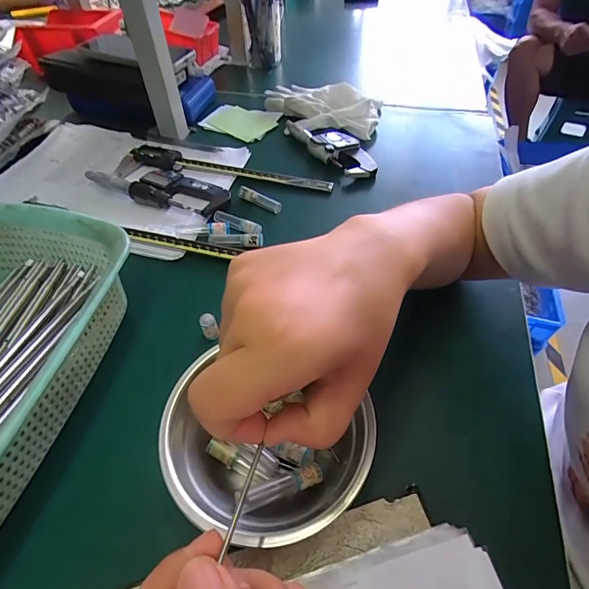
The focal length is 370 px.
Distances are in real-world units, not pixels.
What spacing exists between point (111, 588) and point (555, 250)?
0.334 m

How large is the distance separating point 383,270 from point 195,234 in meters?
0.277

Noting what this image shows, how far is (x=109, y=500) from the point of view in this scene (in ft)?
0.846

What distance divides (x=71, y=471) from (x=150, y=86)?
44.1 centimetres

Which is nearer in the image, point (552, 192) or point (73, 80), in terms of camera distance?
point (552, 192)

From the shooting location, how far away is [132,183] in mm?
436

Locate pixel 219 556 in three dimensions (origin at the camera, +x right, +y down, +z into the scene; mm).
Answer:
(-27, 95, 135)

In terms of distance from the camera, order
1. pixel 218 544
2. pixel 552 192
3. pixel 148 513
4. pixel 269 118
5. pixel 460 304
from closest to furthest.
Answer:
pixel 218 544 < pixel 552 192 < pixel 148 513 < pixel 460 304 < pixel 269 118

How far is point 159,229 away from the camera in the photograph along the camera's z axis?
0.413m

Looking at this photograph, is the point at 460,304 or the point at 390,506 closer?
the point at 390,506

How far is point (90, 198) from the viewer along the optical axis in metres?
0.450

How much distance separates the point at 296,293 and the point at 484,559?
6.93 inches

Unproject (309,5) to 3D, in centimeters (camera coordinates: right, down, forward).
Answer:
(4.3, -81.7, 105.2)

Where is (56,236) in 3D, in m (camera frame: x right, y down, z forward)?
(-0.211, -0.052, 0.330)

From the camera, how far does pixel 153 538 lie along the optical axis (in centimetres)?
23.9

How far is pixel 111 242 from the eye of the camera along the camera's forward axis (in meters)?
0.305

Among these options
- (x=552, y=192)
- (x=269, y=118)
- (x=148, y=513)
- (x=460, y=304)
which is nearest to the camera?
(x=552, y=192)

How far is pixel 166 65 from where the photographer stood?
45.6 centimetres

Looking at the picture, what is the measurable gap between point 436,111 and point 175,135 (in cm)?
38.7

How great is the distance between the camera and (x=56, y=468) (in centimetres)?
27.3

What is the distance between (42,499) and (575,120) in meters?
2.171

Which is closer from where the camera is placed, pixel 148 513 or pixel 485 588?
pixel 485 588

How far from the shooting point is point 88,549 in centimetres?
23.7
